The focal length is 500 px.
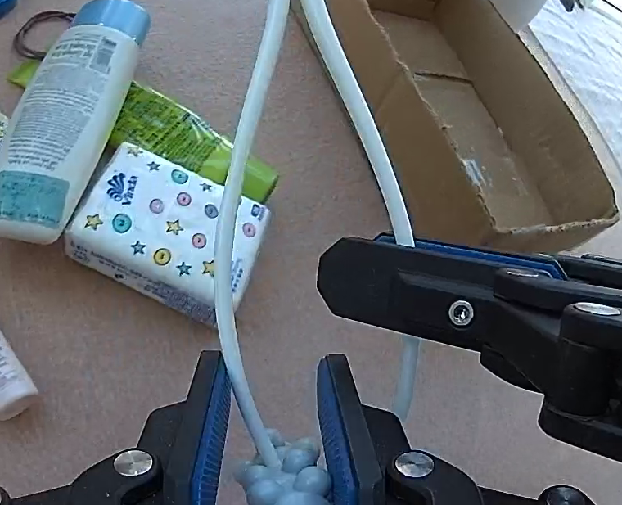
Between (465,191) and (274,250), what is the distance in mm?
97

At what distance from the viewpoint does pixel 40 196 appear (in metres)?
0.17

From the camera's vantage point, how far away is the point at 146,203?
0.634ft

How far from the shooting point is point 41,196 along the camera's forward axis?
0.554ft

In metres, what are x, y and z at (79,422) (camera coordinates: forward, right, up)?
(0.169, -0.086, -0.065)

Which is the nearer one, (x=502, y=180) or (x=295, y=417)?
(x=295, y=417)

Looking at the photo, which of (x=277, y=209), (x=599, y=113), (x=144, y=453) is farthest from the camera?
(x=599, y=113)

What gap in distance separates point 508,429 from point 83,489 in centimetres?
24.7

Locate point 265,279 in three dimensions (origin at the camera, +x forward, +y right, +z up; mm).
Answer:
(235, -21, -13)

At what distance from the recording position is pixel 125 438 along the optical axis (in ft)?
0.57

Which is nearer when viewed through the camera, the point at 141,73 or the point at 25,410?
the point at 25,410

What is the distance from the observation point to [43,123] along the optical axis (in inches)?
7.06

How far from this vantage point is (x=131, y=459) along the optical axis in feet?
0.25

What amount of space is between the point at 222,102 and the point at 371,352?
0.522 ft

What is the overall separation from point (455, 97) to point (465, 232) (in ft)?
0.60

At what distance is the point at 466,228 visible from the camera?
240 millimetres

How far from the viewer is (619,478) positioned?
28.0 cm
